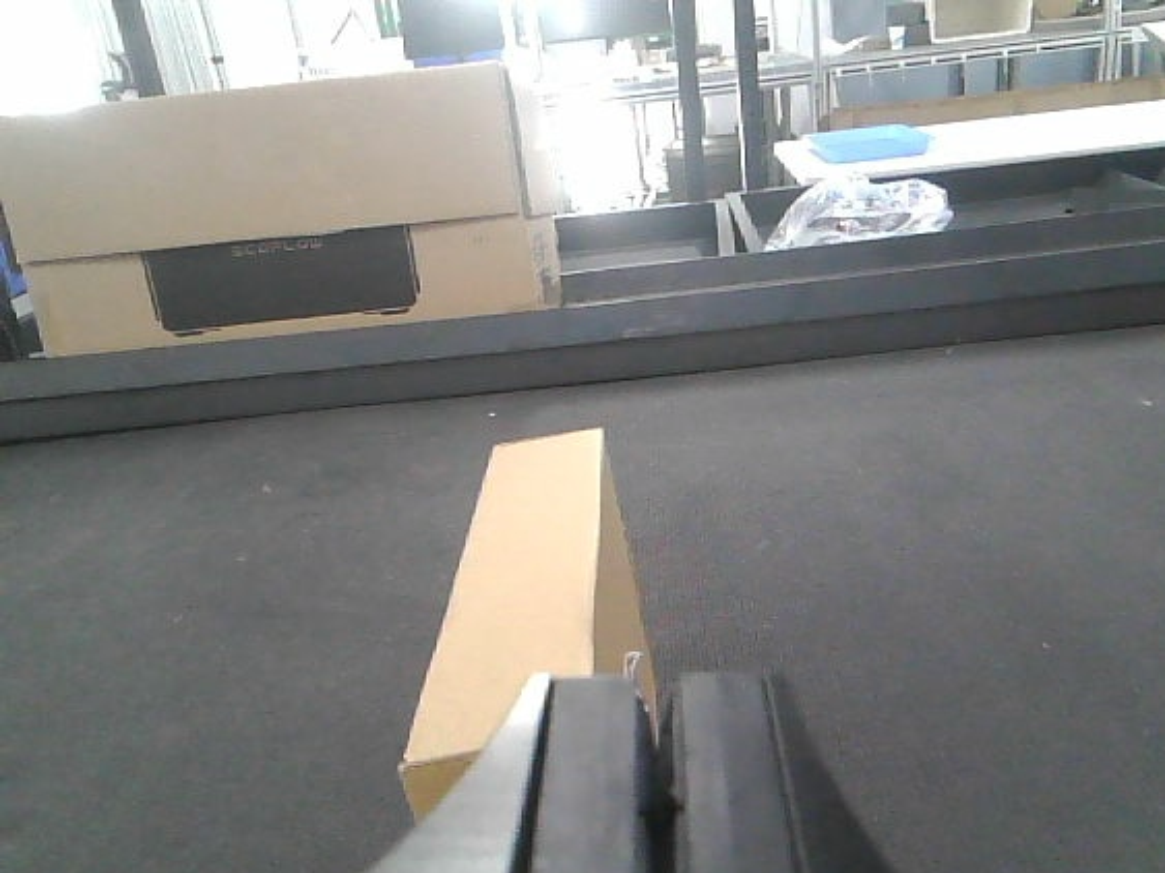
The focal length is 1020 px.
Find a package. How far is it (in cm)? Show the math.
Position in the image: (843, 207)
Endpoints: (785, 216), (946, 198)
Span in pixels = √((946 - 785)² + (216 - 198)²) = 162 px
Physical span ≈ 26.0 cm
Distance = focal length · physical span / span in pixels = 1020 · 26.0 / 162 = 163.7 cm
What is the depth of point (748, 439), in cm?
82.3
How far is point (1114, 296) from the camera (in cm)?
97.6
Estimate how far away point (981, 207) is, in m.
1.902
